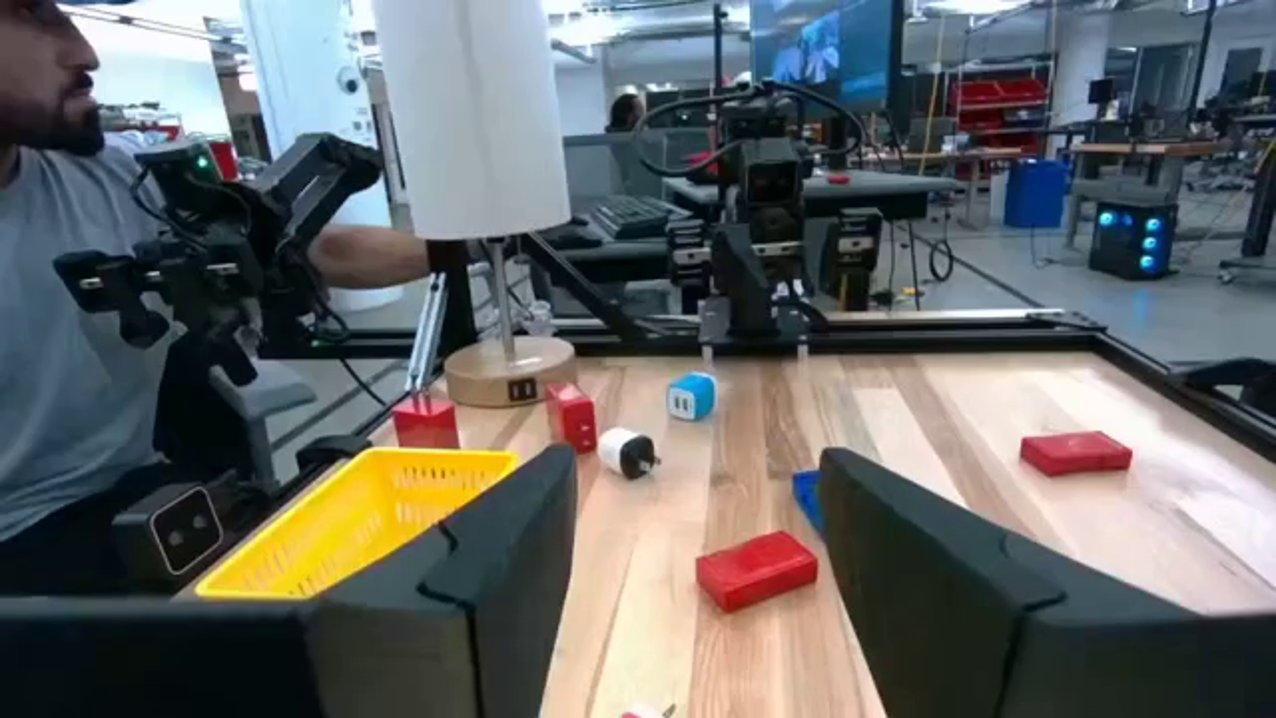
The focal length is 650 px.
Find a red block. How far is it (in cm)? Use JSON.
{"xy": [764, 567], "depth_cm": 36.5}
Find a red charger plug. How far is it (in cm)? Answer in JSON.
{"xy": [423, 415], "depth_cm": 50.8}
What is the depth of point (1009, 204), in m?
4.768
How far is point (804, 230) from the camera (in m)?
0.566
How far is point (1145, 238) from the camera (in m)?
4.254
